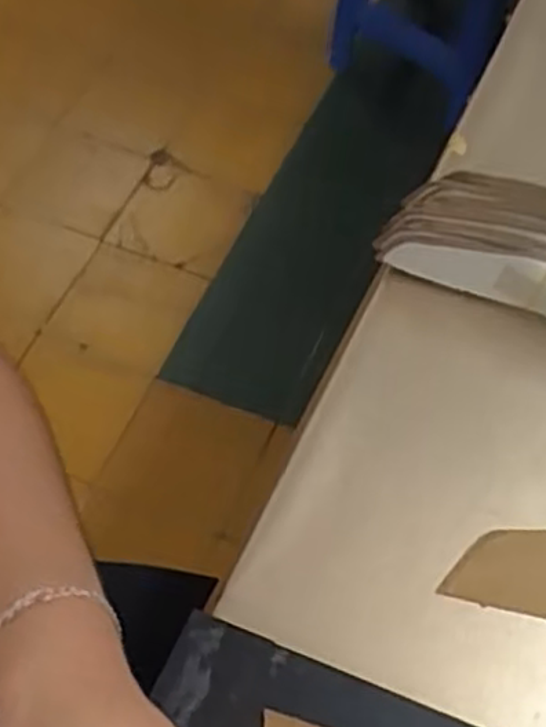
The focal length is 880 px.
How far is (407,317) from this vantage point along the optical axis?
53.1 cm

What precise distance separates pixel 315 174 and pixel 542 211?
3.720 feet

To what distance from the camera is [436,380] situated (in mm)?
507

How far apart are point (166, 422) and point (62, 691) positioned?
1112 millimetres

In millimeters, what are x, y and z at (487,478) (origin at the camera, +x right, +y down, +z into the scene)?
(115, 61, 459)

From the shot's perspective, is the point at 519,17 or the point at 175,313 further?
the point at 175,313

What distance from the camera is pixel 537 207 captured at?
485mm

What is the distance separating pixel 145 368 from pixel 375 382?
0.862 metres

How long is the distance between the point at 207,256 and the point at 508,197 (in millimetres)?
1017

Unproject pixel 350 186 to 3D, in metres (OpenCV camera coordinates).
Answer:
(0.137, -0.299, 1.565)

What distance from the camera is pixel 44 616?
0.243 metres

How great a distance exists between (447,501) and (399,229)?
0.162 m

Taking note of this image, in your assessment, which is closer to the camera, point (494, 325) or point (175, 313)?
point (494, 325)

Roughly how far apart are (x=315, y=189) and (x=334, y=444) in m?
1.139

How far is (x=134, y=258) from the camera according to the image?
1478 millimetres

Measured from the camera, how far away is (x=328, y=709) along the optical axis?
0.367 m

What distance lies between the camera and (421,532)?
44.2 cm

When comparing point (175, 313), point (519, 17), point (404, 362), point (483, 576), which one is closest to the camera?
point (483, 576)

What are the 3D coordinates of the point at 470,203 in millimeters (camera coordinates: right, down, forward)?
(111, -88, 500)

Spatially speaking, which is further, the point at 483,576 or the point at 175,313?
the point at 175,313

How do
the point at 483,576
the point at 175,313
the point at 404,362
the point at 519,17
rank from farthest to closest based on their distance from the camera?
the point at 175,313 > the point at 519,17 > the point at 404,362 > the point at 483,576

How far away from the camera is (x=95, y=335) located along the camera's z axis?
1375 mm

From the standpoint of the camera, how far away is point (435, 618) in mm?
412
